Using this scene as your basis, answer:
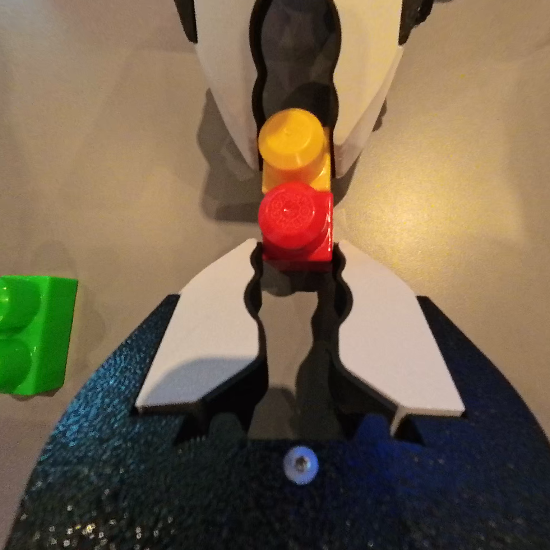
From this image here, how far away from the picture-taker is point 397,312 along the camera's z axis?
86mm

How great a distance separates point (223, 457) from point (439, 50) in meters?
0.226

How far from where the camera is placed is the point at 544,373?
0.436 feet

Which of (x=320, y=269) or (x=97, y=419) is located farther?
(x=320, y=269)

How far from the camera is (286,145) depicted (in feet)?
0.365

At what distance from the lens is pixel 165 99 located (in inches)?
7.68

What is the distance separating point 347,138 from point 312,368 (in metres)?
0.115

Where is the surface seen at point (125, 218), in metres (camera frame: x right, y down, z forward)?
(-0.093, -0.036, 0.190)

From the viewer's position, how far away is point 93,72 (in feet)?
0.687

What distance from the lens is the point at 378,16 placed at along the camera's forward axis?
0.096m

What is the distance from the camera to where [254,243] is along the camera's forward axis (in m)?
0.123

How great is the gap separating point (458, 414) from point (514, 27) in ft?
0.731

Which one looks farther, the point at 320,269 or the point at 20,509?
the point at 320,269

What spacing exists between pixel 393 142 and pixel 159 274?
0.523ft

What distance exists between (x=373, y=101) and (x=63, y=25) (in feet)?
0.824

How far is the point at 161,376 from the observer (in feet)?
0.235

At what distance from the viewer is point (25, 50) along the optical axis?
0.224m

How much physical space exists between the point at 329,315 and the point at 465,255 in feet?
0.260

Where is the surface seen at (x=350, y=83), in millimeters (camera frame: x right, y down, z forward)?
(30, -76, 109)

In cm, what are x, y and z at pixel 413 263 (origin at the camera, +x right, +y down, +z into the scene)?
(7.6, -0.7, 15.1)
